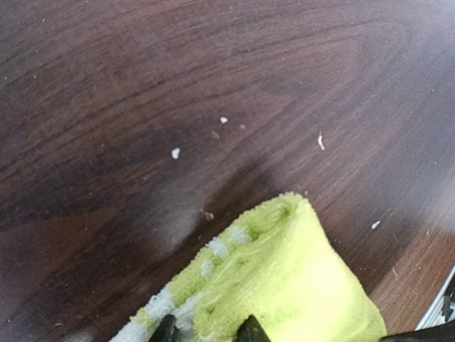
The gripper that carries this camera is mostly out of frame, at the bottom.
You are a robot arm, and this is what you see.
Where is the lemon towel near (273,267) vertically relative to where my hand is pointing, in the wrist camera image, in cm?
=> up: 3.1
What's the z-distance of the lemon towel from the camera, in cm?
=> 8.0
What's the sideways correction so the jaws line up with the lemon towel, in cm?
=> right: 2.0
